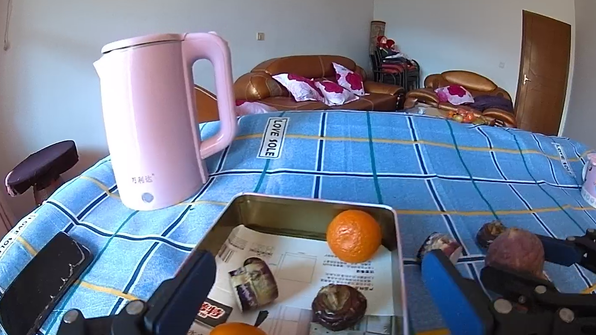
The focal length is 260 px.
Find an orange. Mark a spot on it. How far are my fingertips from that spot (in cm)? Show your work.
Where the fingertips would meet: at (317, 246), depth ≈ 13.1 cm
Orange: at (352, 236), depth ≈ 20.4 cm
Ahead = object depth - fingertip depth = 20.4 - 13.1 = 7.3 cm
Right of the fingertips ≈ 2.8 cm
Down from the fingertips ≈ 1.1 cm
Distance = √(ahead² + right² + down²) = √(7.3² + 2.8² + 1.1²) = 7.9 cm
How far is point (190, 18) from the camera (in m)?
1.78
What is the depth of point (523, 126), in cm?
313.7
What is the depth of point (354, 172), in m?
0.36
